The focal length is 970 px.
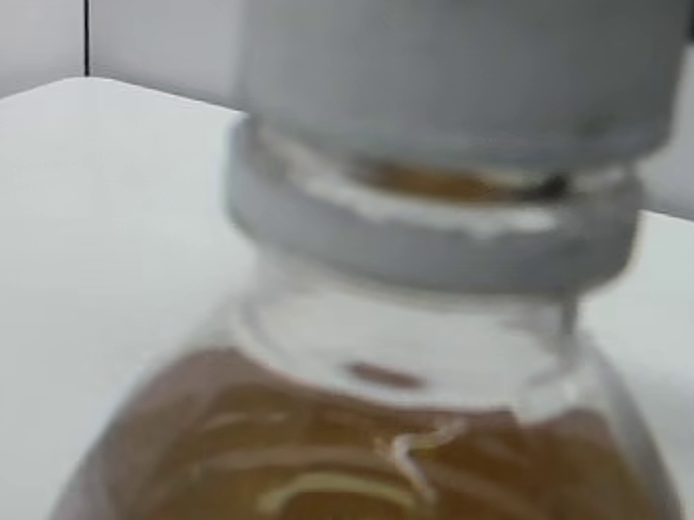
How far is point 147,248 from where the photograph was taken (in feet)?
1.638

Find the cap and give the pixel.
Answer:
(461, 26)

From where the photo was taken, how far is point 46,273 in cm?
46.4

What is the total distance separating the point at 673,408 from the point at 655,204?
0.250m

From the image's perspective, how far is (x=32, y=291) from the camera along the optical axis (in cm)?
44.7

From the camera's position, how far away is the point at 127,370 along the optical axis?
39.6 cm

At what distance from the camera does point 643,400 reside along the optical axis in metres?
0.420

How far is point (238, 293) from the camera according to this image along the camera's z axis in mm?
438

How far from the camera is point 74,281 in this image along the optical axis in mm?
459

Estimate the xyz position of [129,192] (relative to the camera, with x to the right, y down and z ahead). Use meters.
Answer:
(-0.125, -0.039, 0.561)

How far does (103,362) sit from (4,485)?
83mm

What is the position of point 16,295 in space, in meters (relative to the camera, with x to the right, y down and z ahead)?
(-0.150, 0.016, 0.441)

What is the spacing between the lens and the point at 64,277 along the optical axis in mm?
462
